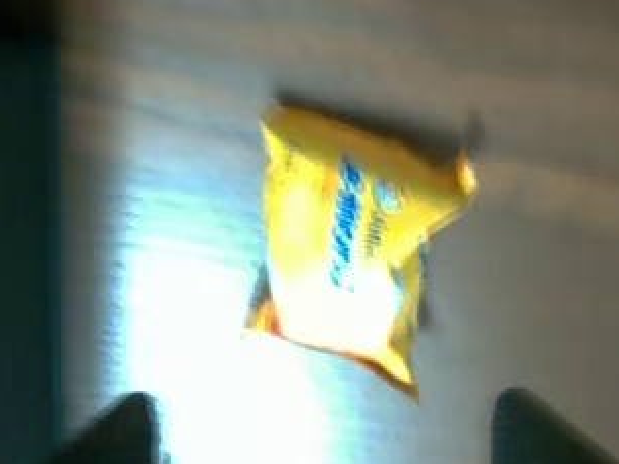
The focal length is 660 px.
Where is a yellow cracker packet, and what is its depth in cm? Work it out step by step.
Position in the image: (359, 200)
Opposite edges: (313, 347), (374, 138)
Size in the image = √((374 − 313)² + (347 − 138)²) = 218 px
Real size ≈ 6.3 cm
Distance from the camera = focal length × real size ÷ size in the image = 660 × 6.3 ÷ 218 = 19.1 cm
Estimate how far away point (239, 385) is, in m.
0.228
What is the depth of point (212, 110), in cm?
20.0
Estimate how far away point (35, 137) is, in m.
0.191
